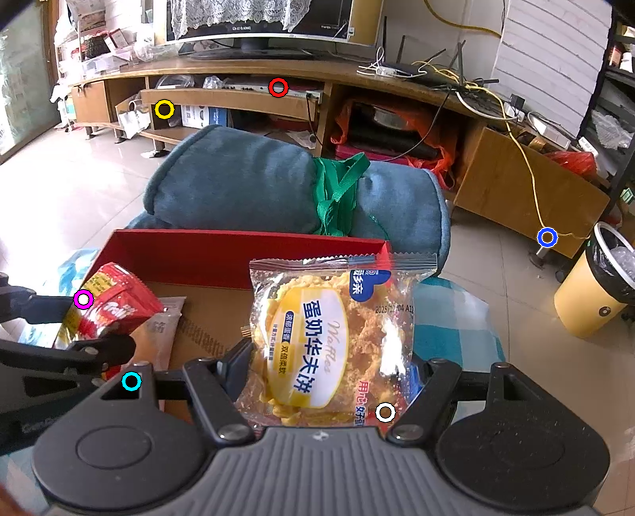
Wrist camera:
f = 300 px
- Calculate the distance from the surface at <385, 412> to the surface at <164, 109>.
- 1.193m
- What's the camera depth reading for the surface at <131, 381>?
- 0.070m
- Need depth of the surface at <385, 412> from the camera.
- 0.102m
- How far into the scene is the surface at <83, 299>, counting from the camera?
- 0.141m
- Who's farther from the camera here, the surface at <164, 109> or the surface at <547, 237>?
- the surface at <164, 109>
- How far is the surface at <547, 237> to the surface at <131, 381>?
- 0.888m
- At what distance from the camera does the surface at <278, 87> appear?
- 0.658m
